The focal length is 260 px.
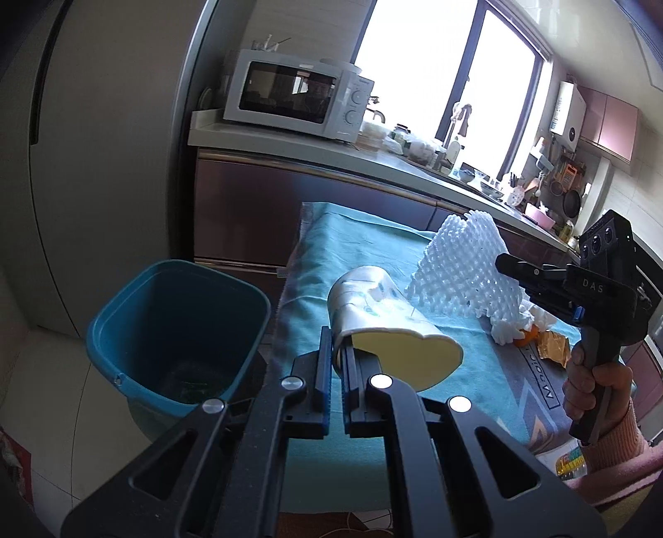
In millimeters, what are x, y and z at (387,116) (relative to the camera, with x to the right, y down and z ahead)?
(286, -806, 1172)

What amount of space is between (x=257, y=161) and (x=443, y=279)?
0.527 metres

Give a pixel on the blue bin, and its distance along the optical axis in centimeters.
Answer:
[174,327], 33.3 centimeters

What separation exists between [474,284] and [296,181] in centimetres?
52.7

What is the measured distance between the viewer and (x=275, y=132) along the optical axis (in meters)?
0.662

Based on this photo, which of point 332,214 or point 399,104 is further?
point 399,104

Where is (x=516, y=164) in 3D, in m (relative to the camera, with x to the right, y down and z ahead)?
(1.392, -0.785, 1.461)

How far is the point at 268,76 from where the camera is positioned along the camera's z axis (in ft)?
1.949

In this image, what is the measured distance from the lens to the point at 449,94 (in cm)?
113.8

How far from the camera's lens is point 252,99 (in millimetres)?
628

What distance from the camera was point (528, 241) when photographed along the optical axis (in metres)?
1.016

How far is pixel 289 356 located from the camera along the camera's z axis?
193 mm

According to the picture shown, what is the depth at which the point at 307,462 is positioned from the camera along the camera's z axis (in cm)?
12.3

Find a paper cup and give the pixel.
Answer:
(385,327)

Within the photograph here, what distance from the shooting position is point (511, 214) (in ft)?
3.065

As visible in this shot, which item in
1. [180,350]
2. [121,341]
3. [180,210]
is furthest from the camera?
[180,210]

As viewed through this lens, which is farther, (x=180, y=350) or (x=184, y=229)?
(x=184, y=229)

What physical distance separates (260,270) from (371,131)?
0.651 metres

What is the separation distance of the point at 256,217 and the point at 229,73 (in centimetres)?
51.9
